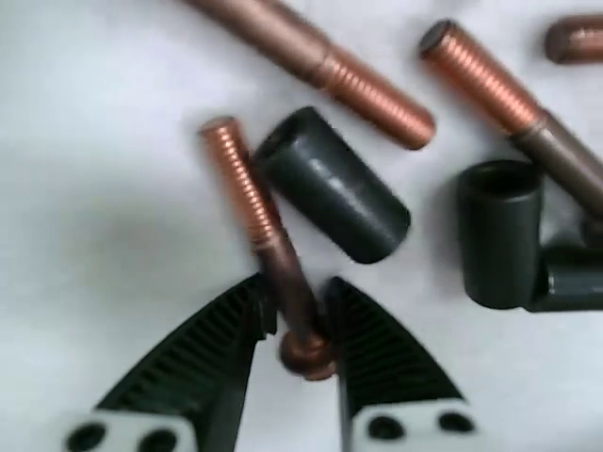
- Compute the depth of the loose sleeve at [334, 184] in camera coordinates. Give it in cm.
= 10.7
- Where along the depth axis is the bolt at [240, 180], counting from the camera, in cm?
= 11.2
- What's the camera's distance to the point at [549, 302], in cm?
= 12.2
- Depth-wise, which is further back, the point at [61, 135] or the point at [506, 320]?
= point at [506, 320]
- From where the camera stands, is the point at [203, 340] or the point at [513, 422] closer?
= point at [203, 340]
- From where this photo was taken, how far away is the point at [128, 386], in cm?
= 8.7
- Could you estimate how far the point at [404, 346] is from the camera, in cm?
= 10.1
